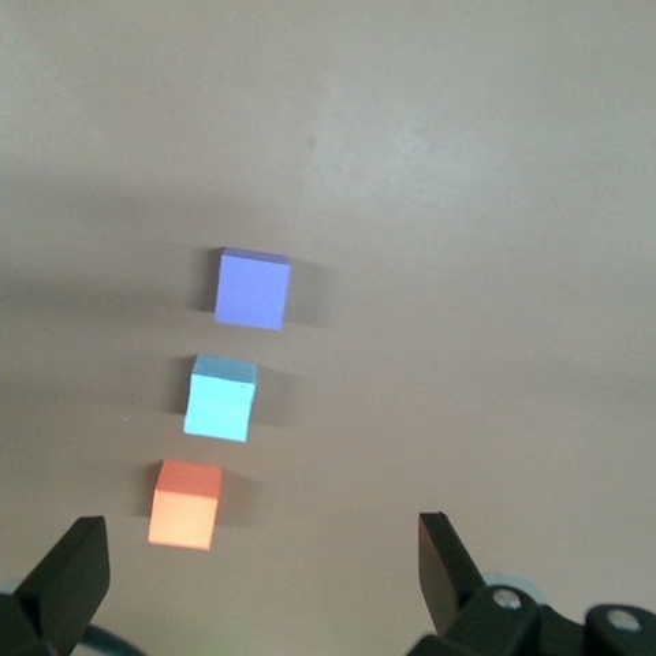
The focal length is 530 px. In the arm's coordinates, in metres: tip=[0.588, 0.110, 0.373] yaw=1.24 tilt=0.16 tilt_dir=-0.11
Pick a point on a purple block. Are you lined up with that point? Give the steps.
Purple block: pixel (254, 279)
Spot straight below the gripper: (268, 301)
Gap right in the picture: about -0.011 m
Gap up in the picture: about 0.020 m
Picture right, in the arm's axes = (cos(yaw), sin(yaw)) = (cos(1.24), sin(1.24)) = (0.325, 0.946)
Picture up, in the arm's axes = (-sin(yaw), cos(yaw)) = (-0.946, 0.325)
Move = gap right * picture right + gap up * picture up = -0.011 * (0.325, 0.946) + 0.020 * (-0.946, 0.325) = (-0.022, -0.004) m
New position = tip + move = (0.588, 0.110) + (-0.022, -0.004) = (0.566, 0.106) m
Distance to move = sqrt((-0.022)^2 + (-0.004)^2) = 0.022 m
Lined up (within 0.02 m)? 0.022 >= 0.02, so no
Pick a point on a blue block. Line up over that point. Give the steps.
Blue block: pixel (223, 383)
Spot straight below the gripper: (268, 301)
Gap right in the picture: about -0.043 m
Gap up in the picture: about -0.075 m
Picture right, in the arm's axes = (cos(yaw), sin(yaw)) = (cos(1.24), sin(1.24)) = (0.325, 0.946)
Picture up, in the arm's axes = (-sin(yaw), cos(yaw)) = (-0.946, 0.325)
Move = gap right * picture right + gap up * picture up = -0.043 * (0.325, 0.946) + (-0.075) * (-0.946, 0.325) = (0.057, -0.065) m
New position = tip + move = (0.588, 0.110) + (0.057, -0.065) = (0.645, 0.045) m
Distance to move = sqrt(0.057^2 + (-0.065)^2) = 0.086 m
Lined up before the move (within 0.02 m)? 0.086 >= 0.02, so no
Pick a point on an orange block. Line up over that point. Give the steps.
Orange block: pixel (187, 488)
Spot straight below the gripper: (268, 301)
Gap right in the picture: about -0.087 m
Gap up in the picture: about -0.193 m
Picture right, in the arm's axes = (cos(yaw), sin(yaw)) = (cos(1.24), sin(1.24)) = (0.325, 0.946)
Picture up, in the arm's axes = (-sin(yaw), cos(yaw)) = (-0.946, 0.325)
Move = gap right * picture right + gap up * picture up = -0.087 * (0.325, 0.946) + (-0.193) * (-0.946, 0.325) = (0.154, -0.145) m
New position = tip + move = (0.588, 0.110) + (0.154, -0.145) = (0.742, -0.035) m
Distance to move = sqrt(0.154^2 + (-0.145)^2) = 0.212 m
Lined up before the move (within 0.02 m)? 0.212 >= 0.02, so no
